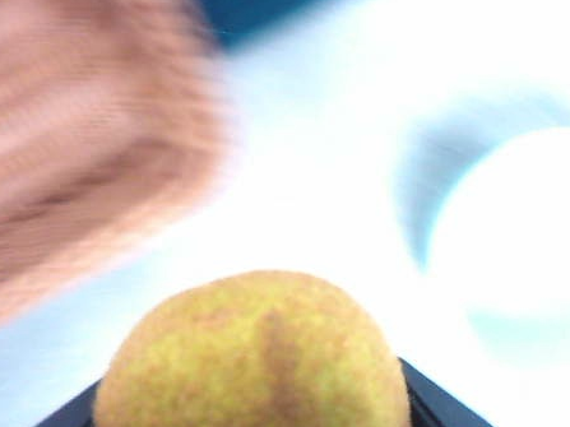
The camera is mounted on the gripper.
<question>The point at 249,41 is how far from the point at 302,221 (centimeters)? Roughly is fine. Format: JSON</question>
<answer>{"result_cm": 10}</answer>
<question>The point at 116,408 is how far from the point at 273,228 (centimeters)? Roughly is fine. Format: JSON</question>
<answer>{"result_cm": 22}</answer>
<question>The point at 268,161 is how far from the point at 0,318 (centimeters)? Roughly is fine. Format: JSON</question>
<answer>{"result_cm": 15}</answer>
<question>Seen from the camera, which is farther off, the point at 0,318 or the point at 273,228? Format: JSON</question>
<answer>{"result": "point at 273,228"}</answer>
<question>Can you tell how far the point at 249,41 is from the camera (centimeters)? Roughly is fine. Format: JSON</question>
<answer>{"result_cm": 30}</answer>
